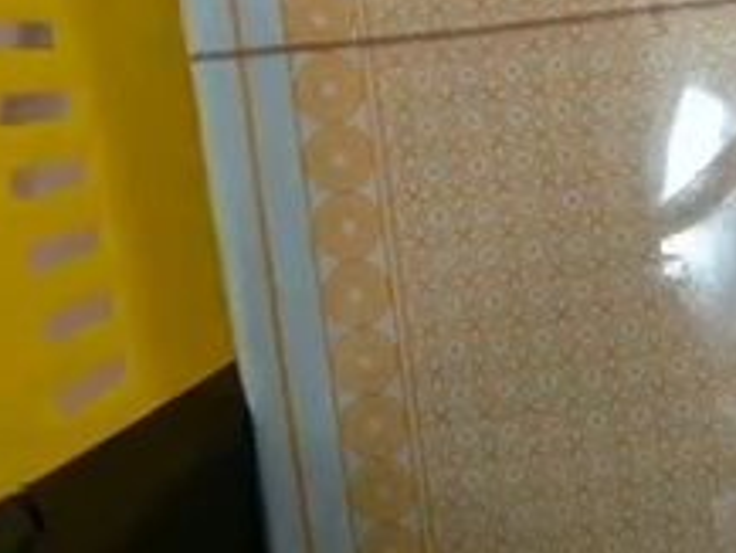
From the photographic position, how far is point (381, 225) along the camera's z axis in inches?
3.22

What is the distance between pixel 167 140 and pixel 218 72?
0.134 ft

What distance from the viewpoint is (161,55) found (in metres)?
0.12

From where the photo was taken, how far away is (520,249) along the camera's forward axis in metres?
0.08

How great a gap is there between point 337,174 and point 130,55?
4.7 centimetres

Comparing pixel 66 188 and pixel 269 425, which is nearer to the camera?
pixel 269 425

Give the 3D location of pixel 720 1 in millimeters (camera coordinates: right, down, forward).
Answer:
(26, -20, 77)

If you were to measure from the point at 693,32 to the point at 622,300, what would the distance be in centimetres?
2.1

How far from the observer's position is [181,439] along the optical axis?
88mm

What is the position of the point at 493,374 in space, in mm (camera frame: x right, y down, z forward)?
(10, 7, 83)

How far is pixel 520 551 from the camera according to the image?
0.279ft

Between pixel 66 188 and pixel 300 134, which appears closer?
pixel 300 134

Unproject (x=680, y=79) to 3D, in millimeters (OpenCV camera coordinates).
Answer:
(23, -15, 78)

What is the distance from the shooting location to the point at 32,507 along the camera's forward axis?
7.7 centimetres

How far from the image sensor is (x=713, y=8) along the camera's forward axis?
0.08m

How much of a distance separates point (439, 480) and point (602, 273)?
0.066 feet

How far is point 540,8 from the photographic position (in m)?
0.08

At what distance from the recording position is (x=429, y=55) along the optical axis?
79 millimetres
